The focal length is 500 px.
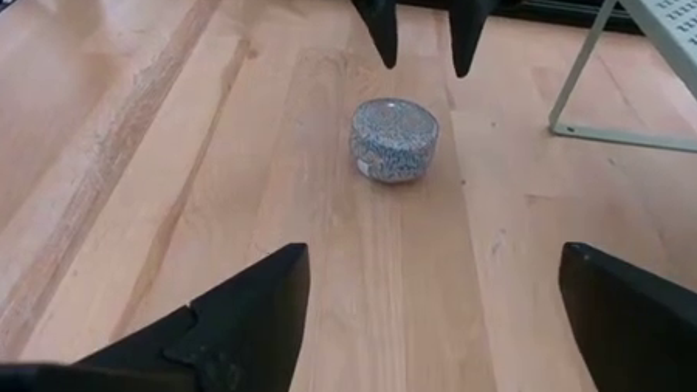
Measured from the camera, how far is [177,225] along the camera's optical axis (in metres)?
0.312

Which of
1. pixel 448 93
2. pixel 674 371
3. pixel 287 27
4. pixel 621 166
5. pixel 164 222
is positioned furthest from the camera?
pixel 287 27

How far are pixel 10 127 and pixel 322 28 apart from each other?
0.282 m

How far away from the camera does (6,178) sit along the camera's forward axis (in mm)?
327

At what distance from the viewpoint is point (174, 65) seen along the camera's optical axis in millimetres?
435

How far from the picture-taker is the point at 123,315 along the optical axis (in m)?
0.268

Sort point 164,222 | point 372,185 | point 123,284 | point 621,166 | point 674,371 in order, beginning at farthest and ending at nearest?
point 621,166
point 372,185
point 164,222
point 123,284
point 674,371

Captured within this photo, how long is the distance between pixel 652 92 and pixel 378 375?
417mm

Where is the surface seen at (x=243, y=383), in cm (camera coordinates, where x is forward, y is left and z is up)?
(7.5, 1.5, -2.7)

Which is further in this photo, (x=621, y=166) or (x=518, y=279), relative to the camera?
(x=621, y=166)

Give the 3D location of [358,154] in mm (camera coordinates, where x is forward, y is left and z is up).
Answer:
(343, -7, 28)

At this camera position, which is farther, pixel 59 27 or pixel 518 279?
pixel 59 27

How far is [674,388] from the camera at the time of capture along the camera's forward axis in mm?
69

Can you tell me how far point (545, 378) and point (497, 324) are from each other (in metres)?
0.037

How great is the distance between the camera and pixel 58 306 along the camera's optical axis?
10.57 inches

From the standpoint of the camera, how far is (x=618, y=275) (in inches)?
3.32

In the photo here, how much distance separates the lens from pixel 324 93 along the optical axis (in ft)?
1.400

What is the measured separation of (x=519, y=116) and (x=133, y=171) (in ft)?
1.005

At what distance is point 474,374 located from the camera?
0.258 m

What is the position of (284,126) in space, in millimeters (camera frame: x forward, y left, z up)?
(390, 48, 53)

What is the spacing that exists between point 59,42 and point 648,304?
0.493 meters

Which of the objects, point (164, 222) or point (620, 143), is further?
point (620, 143)

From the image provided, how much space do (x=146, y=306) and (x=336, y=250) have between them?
10.7cm
